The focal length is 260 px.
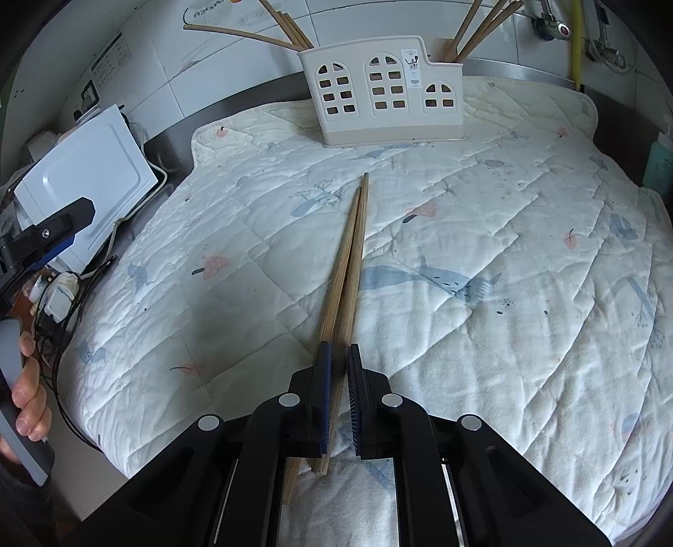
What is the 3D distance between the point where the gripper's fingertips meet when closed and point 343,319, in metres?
0.022

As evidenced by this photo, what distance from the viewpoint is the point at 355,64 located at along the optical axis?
0.703 feet

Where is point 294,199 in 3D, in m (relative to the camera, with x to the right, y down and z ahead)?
(-0.040, -0.085, 0.240)

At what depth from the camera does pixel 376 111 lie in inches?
10.24

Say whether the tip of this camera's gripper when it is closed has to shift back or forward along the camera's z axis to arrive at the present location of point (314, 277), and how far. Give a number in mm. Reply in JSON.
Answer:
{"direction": "forward", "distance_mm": 40}

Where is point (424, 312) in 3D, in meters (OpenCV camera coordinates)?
(0.048, 0.014, 0.135)

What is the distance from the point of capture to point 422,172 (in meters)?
0.226

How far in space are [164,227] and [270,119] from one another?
0.257 meters

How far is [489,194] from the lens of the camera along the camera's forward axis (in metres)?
0.186

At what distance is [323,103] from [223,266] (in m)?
0.236

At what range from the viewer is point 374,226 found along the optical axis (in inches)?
7.43

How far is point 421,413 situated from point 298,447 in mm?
40

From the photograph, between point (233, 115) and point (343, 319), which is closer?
point (343, 319)

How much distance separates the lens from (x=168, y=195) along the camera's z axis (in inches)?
17.21

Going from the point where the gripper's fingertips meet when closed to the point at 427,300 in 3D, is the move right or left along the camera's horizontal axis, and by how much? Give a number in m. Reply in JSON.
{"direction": "right", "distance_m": 0.051}

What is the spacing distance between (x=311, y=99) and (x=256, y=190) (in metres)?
0.194

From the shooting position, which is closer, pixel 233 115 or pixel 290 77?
pixel 290 77

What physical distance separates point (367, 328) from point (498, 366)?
0.239ft

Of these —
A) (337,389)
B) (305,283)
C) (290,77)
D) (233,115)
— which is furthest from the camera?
(233,115)

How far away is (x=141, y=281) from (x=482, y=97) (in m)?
0.525

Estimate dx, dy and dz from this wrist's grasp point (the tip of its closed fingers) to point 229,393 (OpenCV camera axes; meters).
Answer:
(-0.061, 0.024, 0.001)

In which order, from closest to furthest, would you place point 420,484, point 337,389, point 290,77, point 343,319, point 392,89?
point 420,484 → point 337,389 → point 343,319 → point 392,89 → point 290,77

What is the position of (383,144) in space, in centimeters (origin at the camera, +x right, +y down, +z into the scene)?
(6.0, -17.8, 28.7)

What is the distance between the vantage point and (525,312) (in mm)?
116

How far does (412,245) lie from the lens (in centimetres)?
16.8

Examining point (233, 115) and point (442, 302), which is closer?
point (442, 302)

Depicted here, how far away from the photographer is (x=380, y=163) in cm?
25.4
